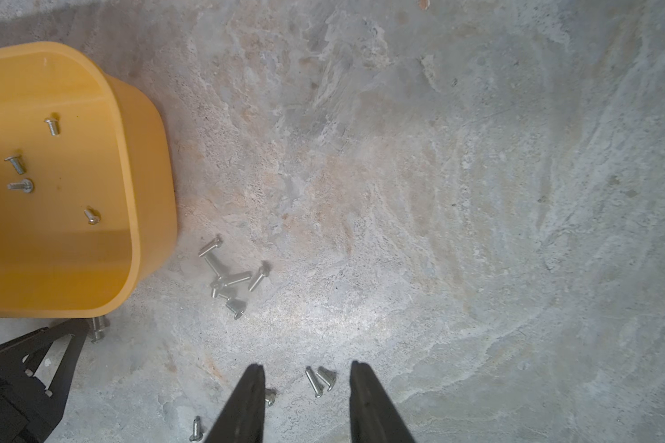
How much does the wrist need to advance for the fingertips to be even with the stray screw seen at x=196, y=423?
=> Roughly 10.5 centimetres ahead of the tips.
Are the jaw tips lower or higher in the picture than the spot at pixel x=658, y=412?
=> The jaw tips are higher in the picture.
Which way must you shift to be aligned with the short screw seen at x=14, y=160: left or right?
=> Left, as far as I can tell.
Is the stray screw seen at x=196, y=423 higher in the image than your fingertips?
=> No.
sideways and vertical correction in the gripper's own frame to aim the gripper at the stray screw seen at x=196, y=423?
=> Shift 10.6 centimetres left and 20.9 centimetres down.
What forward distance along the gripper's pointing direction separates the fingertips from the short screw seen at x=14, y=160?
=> Close to 19.1 centimetres.
